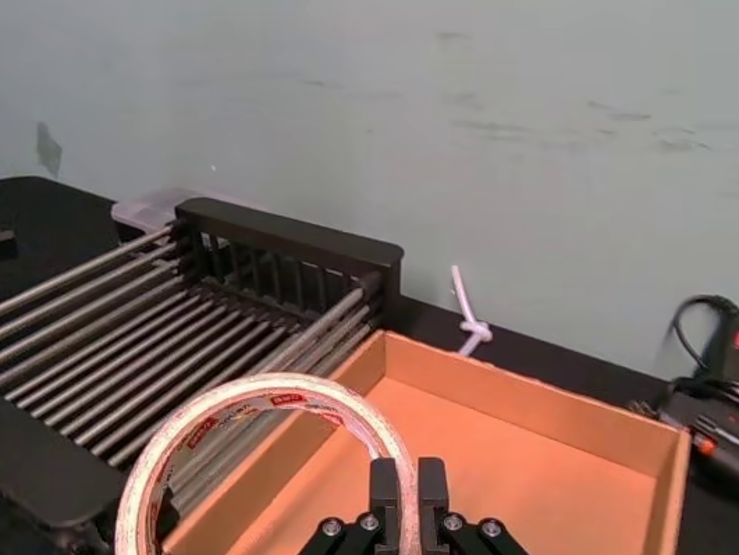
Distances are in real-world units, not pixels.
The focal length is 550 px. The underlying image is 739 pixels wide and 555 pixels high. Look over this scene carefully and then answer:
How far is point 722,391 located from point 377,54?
0.33 m

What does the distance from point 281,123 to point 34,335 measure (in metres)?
0.27

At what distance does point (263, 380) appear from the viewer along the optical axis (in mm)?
194

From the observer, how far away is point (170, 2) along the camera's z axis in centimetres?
53.8

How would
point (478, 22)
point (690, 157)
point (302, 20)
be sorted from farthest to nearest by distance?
point (302, 20) > point (478, 22) > point (690, 157)

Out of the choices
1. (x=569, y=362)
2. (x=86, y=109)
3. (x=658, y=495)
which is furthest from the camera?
(x=86, y=109)

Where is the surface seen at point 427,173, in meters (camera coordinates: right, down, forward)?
(0.047, -0.084, 0.447)

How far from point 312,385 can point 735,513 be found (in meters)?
0.26

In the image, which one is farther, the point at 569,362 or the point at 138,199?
the point at 138,199

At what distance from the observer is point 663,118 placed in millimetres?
334

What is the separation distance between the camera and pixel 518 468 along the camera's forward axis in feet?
1.06

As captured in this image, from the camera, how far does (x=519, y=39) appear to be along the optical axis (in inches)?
14.37

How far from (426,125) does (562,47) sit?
11.5 centimetres

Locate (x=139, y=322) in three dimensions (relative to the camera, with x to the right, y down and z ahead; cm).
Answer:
(-18.9, 3.7, 45.6)

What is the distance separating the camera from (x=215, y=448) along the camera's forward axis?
0.873ft

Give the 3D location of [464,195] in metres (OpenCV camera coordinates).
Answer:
(0.075, -0.065, 0.436)

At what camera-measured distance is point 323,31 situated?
0.45m

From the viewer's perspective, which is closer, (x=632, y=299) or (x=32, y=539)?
(x=32, y=539)

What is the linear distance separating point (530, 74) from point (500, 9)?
0.05 metres

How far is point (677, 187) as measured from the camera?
1.129 ft

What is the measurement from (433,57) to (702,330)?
27.2 cm

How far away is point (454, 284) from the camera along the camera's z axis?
0.47 m
